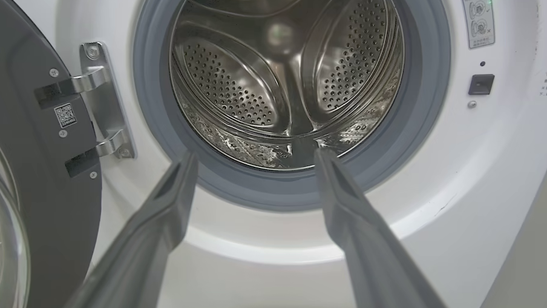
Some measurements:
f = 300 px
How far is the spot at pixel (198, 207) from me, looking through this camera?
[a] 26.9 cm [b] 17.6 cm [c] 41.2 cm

c

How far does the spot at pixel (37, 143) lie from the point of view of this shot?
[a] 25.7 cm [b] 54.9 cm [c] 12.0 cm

a

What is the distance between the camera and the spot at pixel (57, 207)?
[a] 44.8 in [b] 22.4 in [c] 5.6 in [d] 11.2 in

d

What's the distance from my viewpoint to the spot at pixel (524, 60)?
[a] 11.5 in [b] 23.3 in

a

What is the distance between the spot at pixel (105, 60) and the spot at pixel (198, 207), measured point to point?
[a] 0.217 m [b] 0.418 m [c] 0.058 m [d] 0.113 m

a

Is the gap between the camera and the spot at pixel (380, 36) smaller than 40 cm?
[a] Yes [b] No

b

